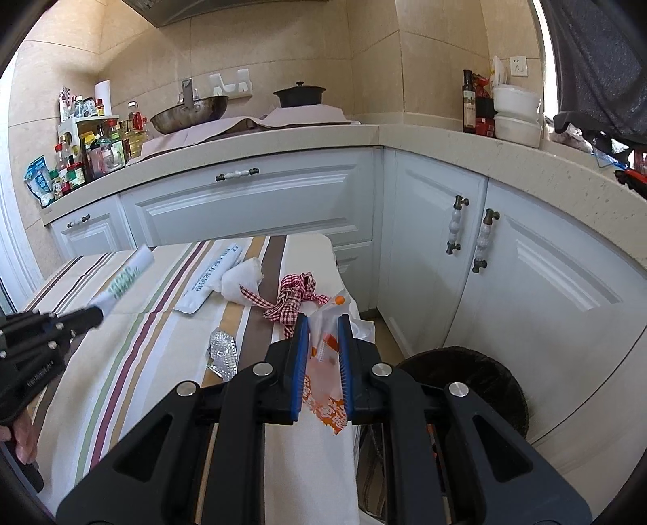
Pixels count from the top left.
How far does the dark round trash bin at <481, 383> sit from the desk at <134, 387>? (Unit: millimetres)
536 mm
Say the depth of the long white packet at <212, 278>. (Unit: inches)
11.8 in
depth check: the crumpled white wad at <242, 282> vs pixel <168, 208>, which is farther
Pixel <168, 208>
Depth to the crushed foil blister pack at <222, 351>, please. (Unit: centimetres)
20.3 cm
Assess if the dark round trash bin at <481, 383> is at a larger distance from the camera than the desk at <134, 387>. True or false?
True
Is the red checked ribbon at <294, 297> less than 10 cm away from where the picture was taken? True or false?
False
